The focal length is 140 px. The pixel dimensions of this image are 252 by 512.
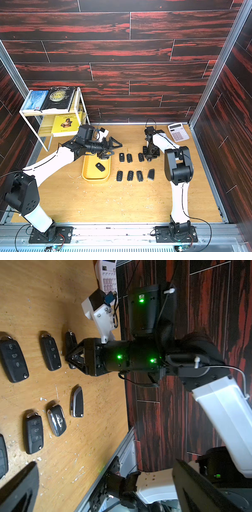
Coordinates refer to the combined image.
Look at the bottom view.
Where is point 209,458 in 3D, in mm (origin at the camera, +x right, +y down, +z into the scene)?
(179, 149, 339)

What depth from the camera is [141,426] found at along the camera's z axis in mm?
760

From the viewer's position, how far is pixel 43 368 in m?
0.277

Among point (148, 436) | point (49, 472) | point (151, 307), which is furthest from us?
point (148, 436)

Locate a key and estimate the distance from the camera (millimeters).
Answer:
[70,339], 329 millimeters

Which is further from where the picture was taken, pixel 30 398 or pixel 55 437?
pixel 55 437

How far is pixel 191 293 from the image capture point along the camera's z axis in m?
0.552

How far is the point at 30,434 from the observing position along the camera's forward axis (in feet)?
0.766

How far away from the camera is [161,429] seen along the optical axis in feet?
2.388

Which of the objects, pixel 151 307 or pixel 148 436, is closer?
pixel 151 307

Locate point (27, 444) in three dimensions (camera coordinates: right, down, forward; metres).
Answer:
(-0.179, 0.101, 0.231)

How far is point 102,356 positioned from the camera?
0.884 feet

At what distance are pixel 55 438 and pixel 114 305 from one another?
0.991 feet

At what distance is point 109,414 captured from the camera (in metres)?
0.564

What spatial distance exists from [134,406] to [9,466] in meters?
0.584

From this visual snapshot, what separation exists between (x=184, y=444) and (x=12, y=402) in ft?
2.335

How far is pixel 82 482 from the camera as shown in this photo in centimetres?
40.7

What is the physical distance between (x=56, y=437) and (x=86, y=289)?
39.5 cm
